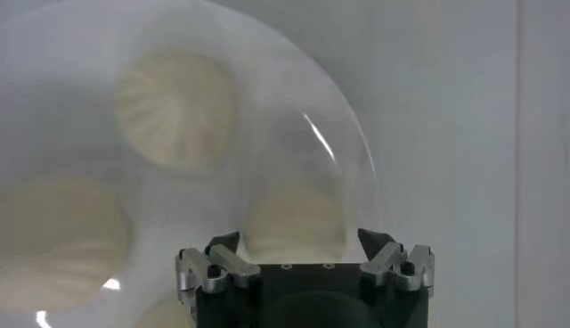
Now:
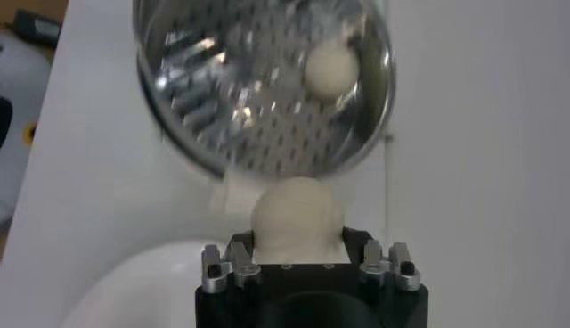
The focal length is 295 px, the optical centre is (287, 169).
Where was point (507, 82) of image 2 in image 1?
out of view
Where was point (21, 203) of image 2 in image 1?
out of view
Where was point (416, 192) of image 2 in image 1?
out of view
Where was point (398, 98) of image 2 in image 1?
out of view
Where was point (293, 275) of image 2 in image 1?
on the gripper
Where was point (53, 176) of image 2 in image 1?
out of view
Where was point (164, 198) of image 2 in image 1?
out of view
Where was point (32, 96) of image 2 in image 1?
out of view
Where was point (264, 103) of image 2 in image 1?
out of view
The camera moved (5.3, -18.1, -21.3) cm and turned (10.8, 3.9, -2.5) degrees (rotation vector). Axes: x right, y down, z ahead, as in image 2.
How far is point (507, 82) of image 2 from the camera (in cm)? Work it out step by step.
Match in image 1: out of view, so can't triangulate
Depth by eye ≈ 55.2 cm
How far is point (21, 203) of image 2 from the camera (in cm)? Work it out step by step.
Match in image 1: out of view, so can't triangulate
Depth by eye ≈ 37.3 cm
